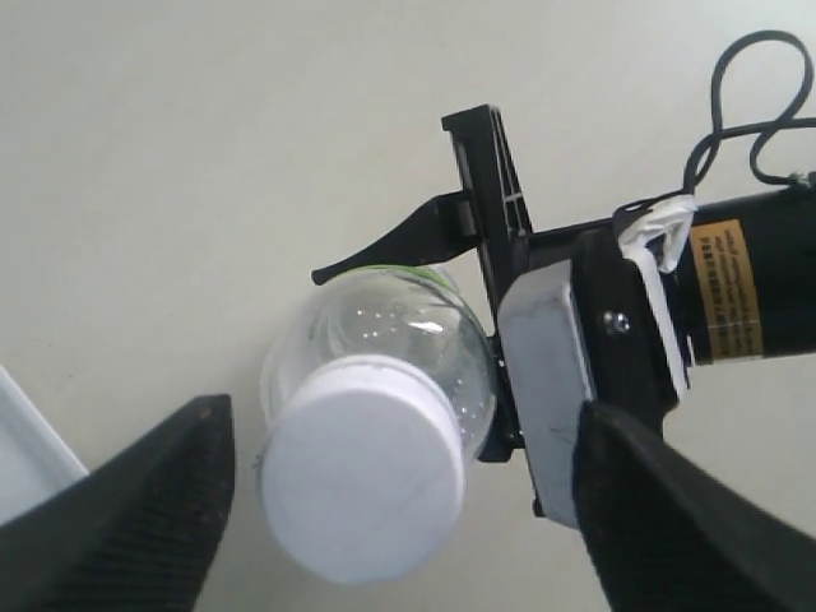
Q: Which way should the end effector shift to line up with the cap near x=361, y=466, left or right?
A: Left
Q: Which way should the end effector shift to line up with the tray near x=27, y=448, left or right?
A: Left
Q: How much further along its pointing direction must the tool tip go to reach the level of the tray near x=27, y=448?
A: Approx. 172 millimeters
